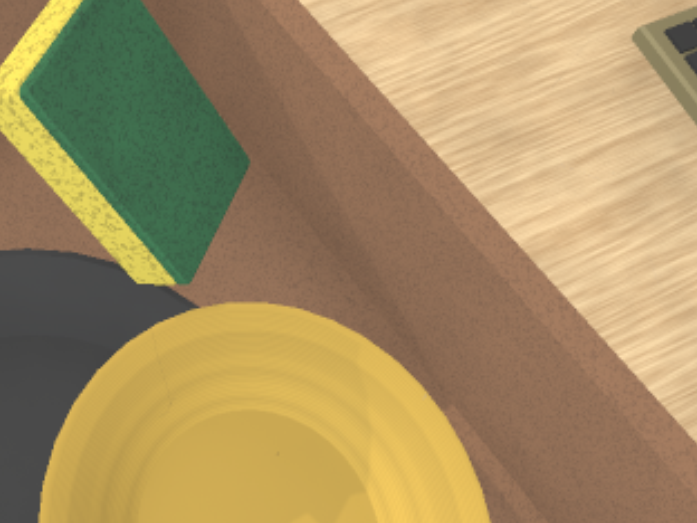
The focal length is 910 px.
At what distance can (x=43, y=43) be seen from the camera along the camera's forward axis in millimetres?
323

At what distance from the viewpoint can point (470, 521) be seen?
0.35 meters

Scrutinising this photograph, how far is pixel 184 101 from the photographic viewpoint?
377 mm

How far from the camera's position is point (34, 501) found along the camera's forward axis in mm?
390

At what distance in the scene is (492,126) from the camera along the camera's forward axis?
1.695 ft
